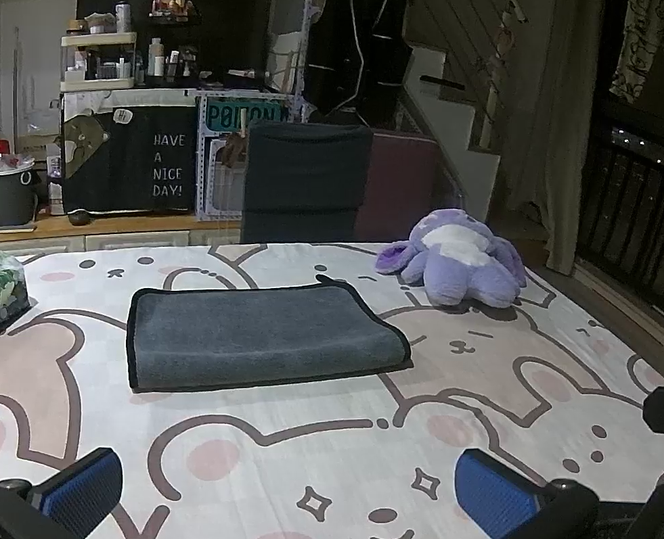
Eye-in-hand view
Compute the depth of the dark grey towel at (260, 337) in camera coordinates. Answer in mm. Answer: 555 mm.
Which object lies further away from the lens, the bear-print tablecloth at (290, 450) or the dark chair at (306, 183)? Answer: The dark chair.
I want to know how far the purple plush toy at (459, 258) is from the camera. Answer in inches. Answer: 28.1 in.
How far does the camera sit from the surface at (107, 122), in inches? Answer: 78.6 in.
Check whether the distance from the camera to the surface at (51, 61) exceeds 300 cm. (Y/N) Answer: N.
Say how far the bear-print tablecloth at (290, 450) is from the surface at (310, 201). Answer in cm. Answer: 112.8 cm.
